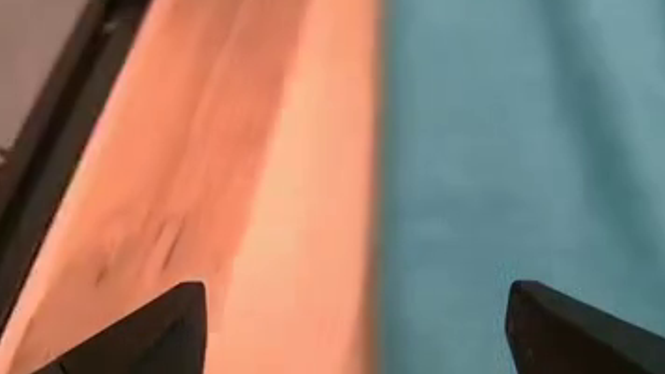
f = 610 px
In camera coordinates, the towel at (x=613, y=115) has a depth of 7.6 inches.
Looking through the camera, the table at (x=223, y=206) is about 6.6 inches away.
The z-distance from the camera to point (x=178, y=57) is 7.5 inches.
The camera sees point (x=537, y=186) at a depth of 7.1 inches.
